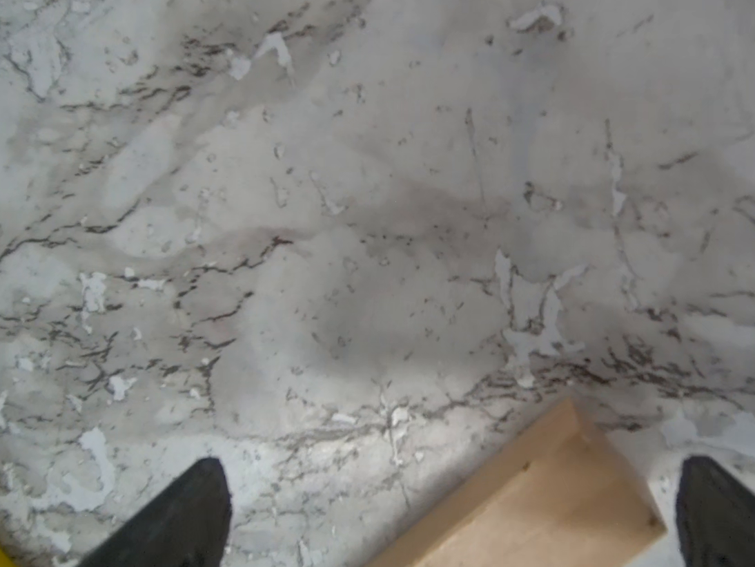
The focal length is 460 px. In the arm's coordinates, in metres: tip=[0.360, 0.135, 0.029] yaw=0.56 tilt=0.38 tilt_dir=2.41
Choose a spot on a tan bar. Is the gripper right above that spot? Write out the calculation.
Tan bar: pixel (499, 530)
Spot straight below the gripper: (452, 429)
Gap right in the picture ≈ 0.012 m
Gap up in the picture ≈ -0.013 m
Picture right, in the arm's axes = (cos(yaw), sin(yaw)) = (cos(0.56), sin(0.56)) = (0.847, 0.531)
Picture up, in the arm's axes = (-sin(yaw), cos(yaw)) = (-0.531, 0.847)
Move = gap right × picture right + gap up × picture up = 0.012 × (0.847, 0.531) + (-0.013) × (-0.531, 0.847) = (0.017, -0.005) m
Target = tip + move = (0.360, 0.135) + (0.017, -0.005) = (0.377, 0.130) m
Length of the move = √(0.017² + (-0.005)²) = 0.018 m
Lined up (within 0.02 m)? 0.018 < 0.02, so yes
